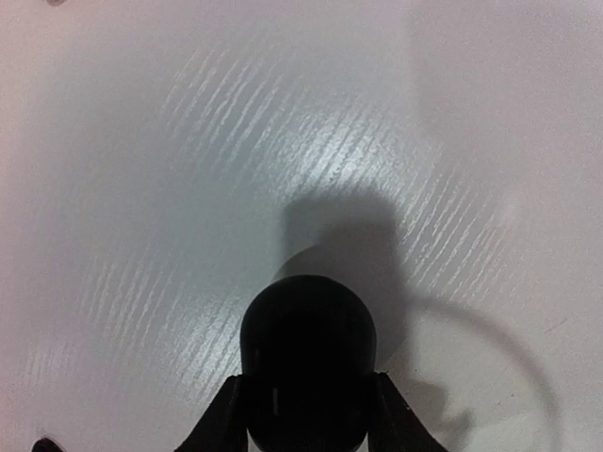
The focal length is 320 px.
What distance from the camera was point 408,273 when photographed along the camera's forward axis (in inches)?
3.87

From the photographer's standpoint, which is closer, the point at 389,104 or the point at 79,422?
the point at 389,104

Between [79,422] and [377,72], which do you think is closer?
[377,72]

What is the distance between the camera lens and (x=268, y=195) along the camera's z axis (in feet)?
0.335

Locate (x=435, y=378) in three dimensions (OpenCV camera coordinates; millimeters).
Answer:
(47, 54, 98)

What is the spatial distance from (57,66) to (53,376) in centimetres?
15.7

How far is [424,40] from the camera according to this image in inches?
3.69

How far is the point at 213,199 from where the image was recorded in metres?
0.104

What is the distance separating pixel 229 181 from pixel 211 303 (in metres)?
0.042

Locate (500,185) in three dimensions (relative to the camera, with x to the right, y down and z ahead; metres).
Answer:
(0.066, -0.013, 0.093)

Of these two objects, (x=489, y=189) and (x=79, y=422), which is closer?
(x=489, y=189)

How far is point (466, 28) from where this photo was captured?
9.2 centimetres

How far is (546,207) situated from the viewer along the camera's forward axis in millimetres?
91

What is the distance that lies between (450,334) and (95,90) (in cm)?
16.8

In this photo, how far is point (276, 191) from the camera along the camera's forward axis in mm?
102

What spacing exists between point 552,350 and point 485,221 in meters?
0.063

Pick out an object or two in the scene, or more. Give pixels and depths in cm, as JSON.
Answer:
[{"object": "glossy black oval charging case", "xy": [308, 358], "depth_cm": 7.9}]

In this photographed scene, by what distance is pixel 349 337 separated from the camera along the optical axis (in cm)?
8.0
